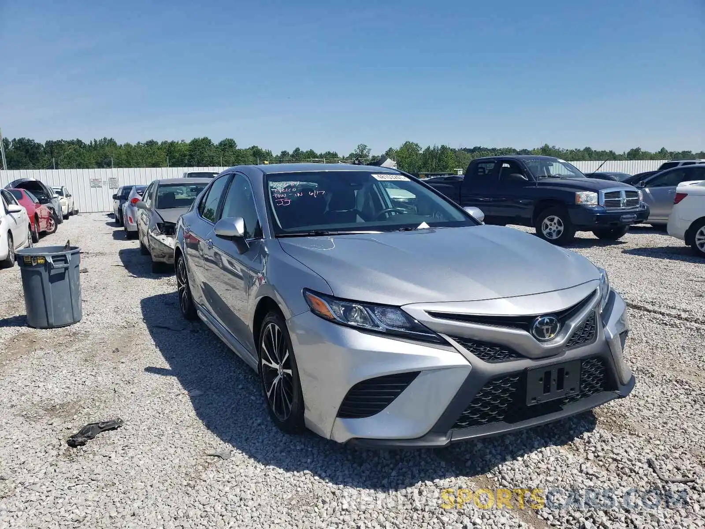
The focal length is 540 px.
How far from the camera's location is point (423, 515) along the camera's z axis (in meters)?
2.56

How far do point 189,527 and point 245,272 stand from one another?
1674 millimetres

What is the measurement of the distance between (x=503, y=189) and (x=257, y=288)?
9842 millimetres

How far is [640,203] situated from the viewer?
1163 cm

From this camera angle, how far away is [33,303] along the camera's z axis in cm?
586

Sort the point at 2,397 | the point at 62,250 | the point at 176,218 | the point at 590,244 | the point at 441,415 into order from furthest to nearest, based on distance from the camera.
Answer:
1. the point at 590,244
2. the point at 176,218
3. the point at 62,250
4. the point at 2,397
5. the point at 441,415

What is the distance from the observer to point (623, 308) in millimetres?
3242

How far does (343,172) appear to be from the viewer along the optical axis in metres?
4.46

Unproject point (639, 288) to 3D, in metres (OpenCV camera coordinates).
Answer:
(3.78, 0.32, 7.17)

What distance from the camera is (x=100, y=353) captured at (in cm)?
511

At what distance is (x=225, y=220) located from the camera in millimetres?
3820

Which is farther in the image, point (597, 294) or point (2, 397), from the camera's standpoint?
point (2, 397)

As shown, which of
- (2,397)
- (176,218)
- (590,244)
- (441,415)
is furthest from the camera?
(590,244)

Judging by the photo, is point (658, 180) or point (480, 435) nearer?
point (480, 435)

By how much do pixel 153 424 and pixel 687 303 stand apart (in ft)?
19.4

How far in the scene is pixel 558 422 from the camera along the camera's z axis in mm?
3240

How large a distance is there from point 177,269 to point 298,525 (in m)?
4.35

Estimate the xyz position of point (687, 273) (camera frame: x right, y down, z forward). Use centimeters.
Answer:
(510, 13, 828)

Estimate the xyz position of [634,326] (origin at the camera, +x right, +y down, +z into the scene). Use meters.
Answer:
(2.83, 0.63, 5.46)

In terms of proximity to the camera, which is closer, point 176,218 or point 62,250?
point 62,250

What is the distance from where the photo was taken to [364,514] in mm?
2592

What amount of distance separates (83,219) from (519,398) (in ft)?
87.7

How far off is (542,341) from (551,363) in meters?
0.12
